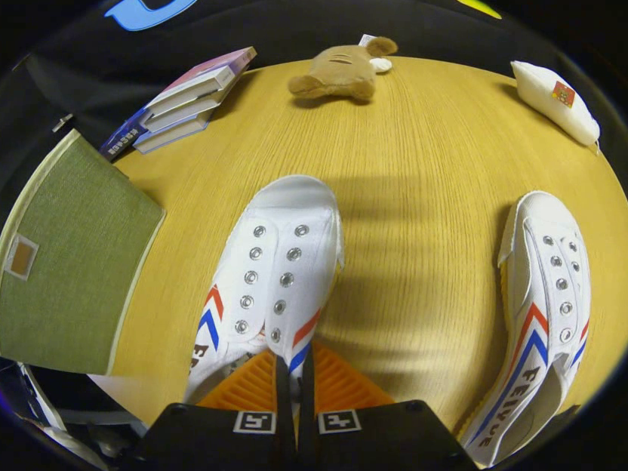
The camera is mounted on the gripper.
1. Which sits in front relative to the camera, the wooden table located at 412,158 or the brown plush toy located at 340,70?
The wooden table.
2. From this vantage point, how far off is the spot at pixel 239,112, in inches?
14.9 inches.
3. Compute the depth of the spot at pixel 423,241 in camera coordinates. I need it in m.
0.181 meters.
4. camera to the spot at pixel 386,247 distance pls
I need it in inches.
7.3 inches.
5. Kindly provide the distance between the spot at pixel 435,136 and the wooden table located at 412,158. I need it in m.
0.057 meters.
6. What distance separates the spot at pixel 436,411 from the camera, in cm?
11.0 centimeters.
